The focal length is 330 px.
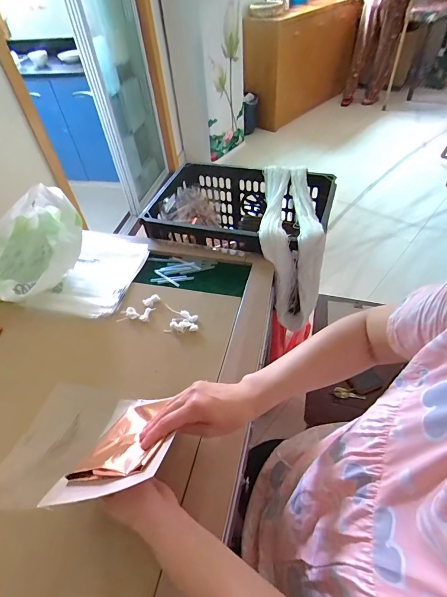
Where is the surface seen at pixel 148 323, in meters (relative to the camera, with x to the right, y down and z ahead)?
(-0.145, 0.048, 0.639)

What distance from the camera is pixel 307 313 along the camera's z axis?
81.6 cm

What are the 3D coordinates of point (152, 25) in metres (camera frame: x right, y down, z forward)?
(-0.474, -1.816, 2.211)

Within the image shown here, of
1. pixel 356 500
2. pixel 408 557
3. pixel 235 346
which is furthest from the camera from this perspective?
pixel 235 346

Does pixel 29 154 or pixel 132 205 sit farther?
pixel 132 205

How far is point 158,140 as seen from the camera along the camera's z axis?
2511mm

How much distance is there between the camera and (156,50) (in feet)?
7.303

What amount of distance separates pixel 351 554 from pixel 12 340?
0.624m

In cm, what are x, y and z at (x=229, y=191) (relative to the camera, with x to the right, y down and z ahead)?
(1.7, -32.5, 100.6)

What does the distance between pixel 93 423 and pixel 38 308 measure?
0.278 meters

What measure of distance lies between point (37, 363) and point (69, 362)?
0.057 metres

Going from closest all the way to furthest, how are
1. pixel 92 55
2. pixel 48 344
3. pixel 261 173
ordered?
pixel 48 344
pixel 261 173
pixel 92 55

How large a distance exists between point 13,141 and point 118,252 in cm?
83.0

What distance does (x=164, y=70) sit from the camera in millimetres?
2258

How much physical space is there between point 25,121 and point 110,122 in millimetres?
884

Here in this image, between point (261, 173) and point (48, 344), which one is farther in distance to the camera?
point (261, 173)

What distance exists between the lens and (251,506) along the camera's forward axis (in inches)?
23.33

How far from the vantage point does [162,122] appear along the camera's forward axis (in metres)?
2.481

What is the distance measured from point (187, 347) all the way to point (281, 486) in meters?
0.282

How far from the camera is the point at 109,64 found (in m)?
1.916

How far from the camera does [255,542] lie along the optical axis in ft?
1.816

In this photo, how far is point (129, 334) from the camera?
62.9cm
